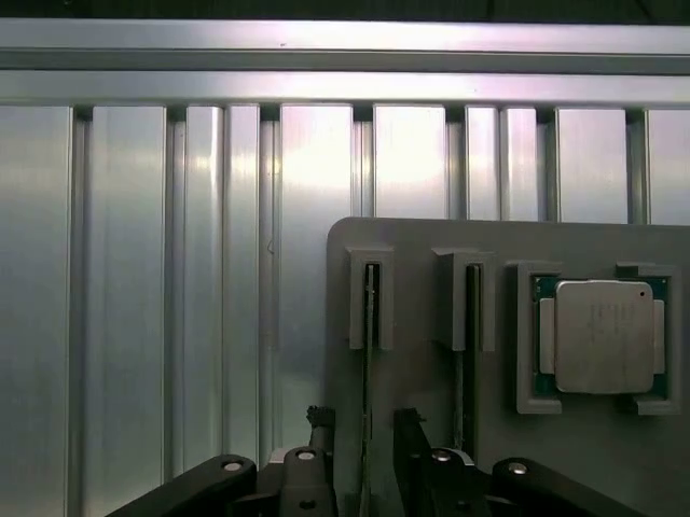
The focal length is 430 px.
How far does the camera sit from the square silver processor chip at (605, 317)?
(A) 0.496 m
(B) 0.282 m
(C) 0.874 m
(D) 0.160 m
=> D
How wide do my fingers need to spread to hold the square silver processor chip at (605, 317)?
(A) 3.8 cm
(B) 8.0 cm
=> A
